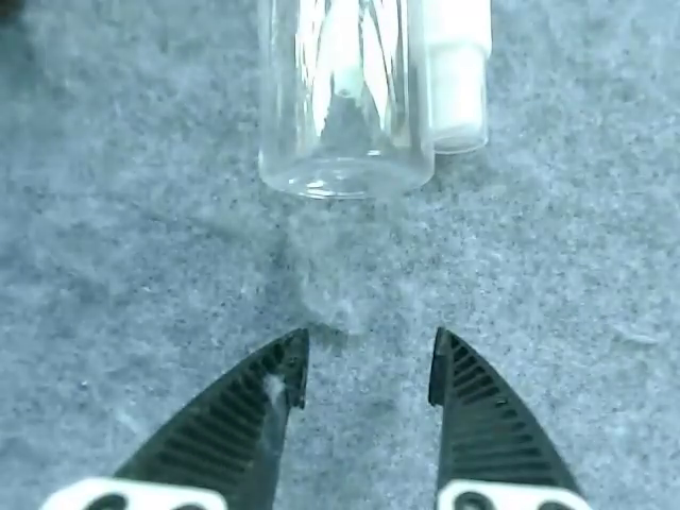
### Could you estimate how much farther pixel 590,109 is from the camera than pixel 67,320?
Around 3.0 cm.

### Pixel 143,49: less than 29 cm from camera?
Yes.

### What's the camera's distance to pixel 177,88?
Around 12.9 cm.

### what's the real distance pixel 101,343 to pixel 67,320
Around 1.0 cm.

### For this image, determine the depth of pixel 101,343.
Around 12.1 cm.

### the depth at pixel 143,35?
Around 12.9 cm.

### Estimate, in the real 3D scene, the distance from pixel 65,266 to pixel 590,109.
Around 15.7 cm.

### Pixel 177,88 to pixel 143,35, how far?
Around 1.7 cm.

